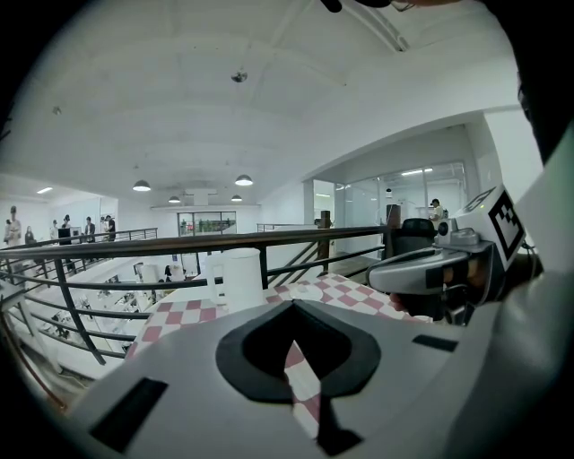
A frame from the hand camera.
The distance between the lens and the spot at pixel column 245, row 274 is 0.43 metres.
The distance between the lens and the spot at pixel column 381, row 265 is 0.13 metres.
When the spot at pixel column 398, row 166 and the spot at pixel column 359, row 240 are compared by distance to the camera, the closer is the spot at pixel column 398, row 166.
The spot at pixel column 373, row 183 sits 3.50 metres from the camera.
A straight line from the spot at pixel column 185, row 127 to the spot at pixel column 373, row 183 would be 5.27 metres long.
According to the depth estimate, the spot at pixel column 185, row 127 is 2.33 metres from the camera.
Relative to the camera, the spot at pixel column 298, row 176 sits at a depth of 3.20 metres.
